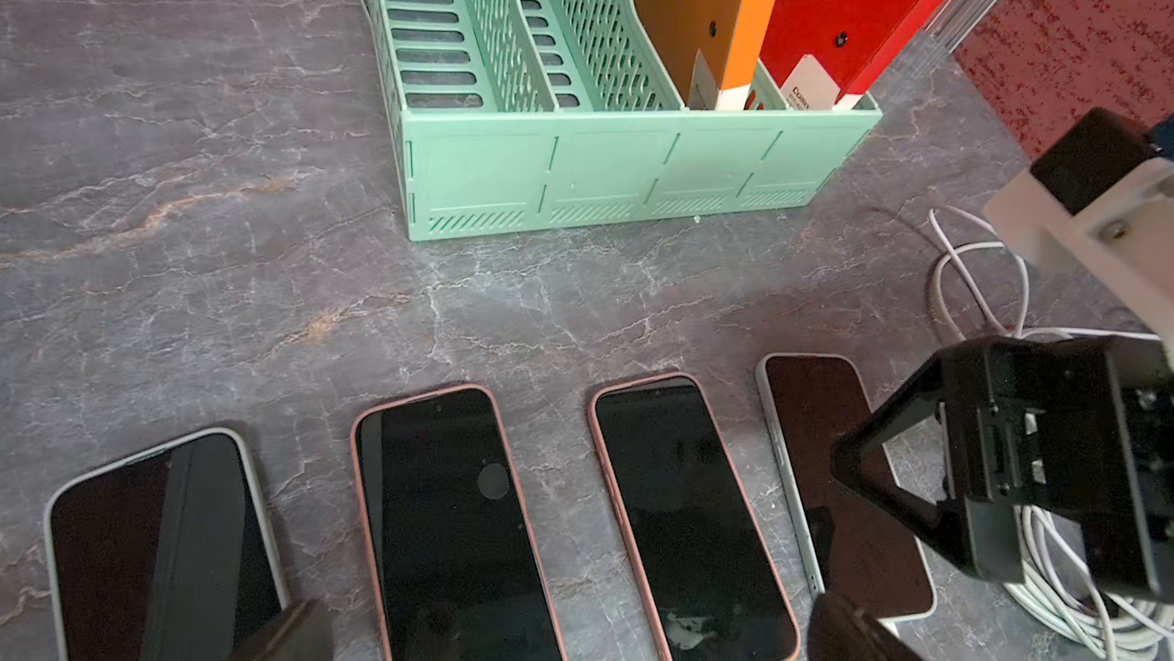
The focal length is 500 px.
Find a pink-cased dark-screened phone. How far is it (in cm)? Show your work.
Location: (438, 622)
Edge pixels: (376, 600), (538, 558)
Size in pixels = √((538 − 376)² + (600 − 558)²) = 167 px
Real size ≈ 7.3 cm
Distance = focal length × real size / size in pixels = 500 × 7.3 / 167 = 21.9 cm
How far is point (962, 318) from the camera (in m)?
0.408
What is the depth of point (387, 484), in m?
0.240
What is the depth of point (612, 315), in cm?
32.9
